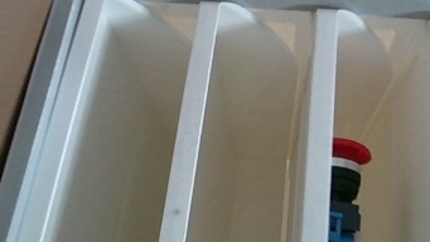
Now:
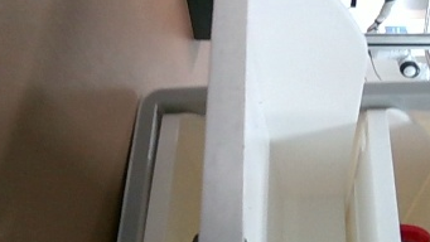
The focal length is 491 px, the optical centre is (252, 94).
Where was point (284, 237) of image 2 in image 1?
[222, 146]
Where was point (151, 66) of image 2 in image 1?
out of view
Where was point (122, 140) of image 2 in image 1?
[35, 15]
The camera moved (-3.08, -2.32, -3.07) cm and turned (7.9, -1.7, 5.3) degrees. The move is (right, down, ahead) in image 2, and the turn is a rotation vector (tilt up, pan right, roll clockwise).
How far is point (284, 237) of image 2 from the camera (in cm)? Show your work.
Same point in image 1: (222, 146)
Lens distortion: small
Corrected for the turn = (222, 146) rotated by (-7.9, 1.7, -5.3) degrees = (244, 218)
Parallax in x = 244 - 284 = -40 px
Pixels from centre = 244 - 252 = -8 px
Depth = (focal length * move right - pixels from centre * move ahead) / parallax = (491 * (-3.08) - (-8) * (-3.07)) / (-40) = (-1512.28 - 24.56) / (-40) = -1536.84 / (-40) = 38.4 cm
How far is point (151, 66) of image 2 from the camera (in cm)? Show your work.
Same point in image 1: out of view, so can't triangulate
Estimated depth ≈ 34.3 cm
